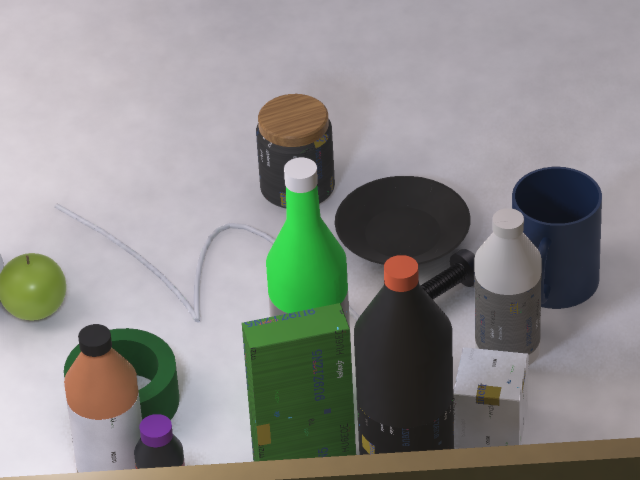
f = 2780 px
How long would a straight line from the box at (490, 398) to the plate at (402, 219) be?
A: 1.2 feet
B: 0.7 feet
A
How far is the box at (490, 398) from me, looking through this camera?
A: 8.6 feet
B: 4.9 feet
C: 15.4 feet
A
Need to know the nearer one: the spot at pixel (610, 469) or the bottle at (158, 444).
A: the spot at pixel (610, 469)
B: the bottle at (158, 444)
A
Need depth of the plate at (402, 219) from the camera.
A: 3.1 feet
B: 5.5 feet
C: 16.8 feet
D: 9.6 feet
D
